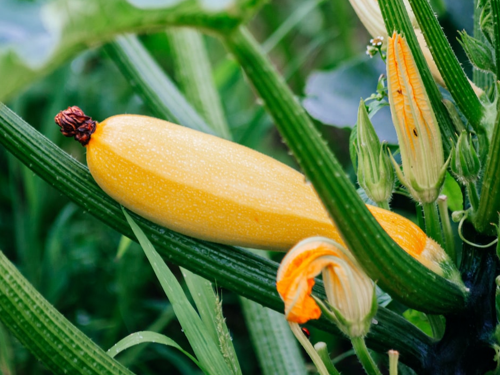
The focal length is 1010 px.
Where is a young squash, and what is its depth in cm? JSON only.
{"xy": [216, 186], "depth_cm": 50.1}
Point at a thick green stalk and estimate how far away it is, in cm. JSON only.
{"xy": [172, 242], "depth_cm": 51.7}
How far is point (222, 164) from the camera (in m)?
0.510
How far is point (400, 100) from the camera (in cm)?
47.5
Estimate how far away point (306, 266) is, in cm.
43.8
